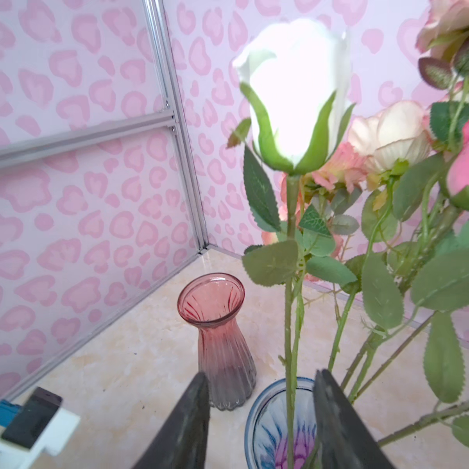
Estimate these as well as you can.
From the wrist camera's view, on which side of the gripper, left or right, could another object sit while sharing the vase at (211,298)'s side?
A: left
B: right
A: left
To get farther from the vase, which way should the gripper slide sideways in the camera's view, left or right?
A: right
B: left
A: right
